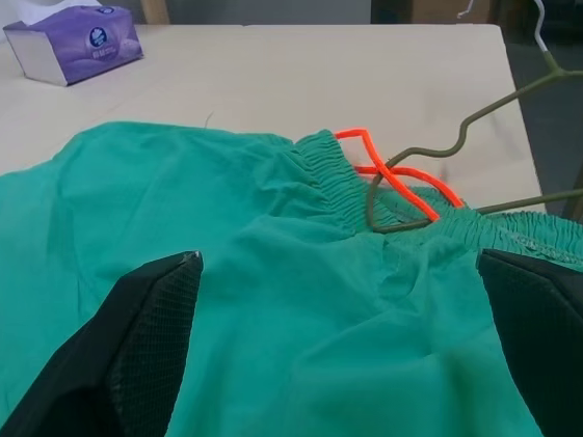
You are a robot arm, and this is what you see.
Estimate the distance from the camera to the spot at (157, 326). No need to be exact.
About 7 cm
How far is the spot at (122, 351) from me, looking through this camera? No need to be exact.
About 6 cm
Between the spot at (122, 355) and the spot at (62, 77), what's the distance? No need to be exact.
About 53 cm
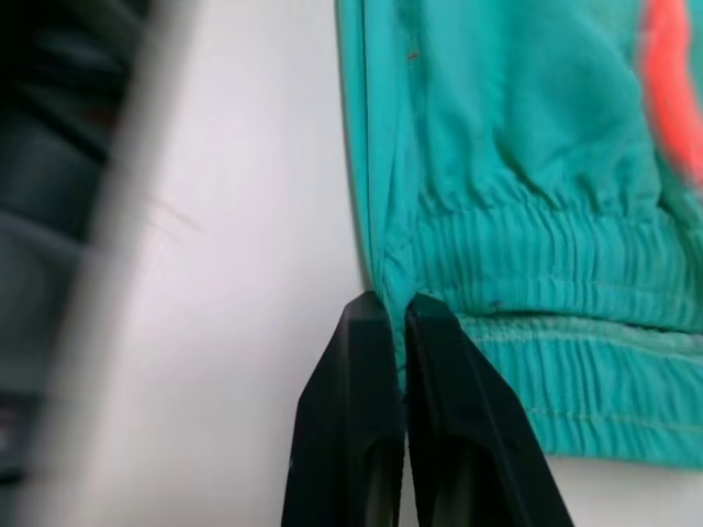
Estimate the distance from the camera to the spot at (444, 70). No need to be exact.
About 11 cm
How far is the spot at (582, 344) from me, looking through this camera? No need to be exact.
About 9 cm
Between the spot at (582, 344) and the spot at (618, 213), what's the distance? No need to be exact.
About 3 cm
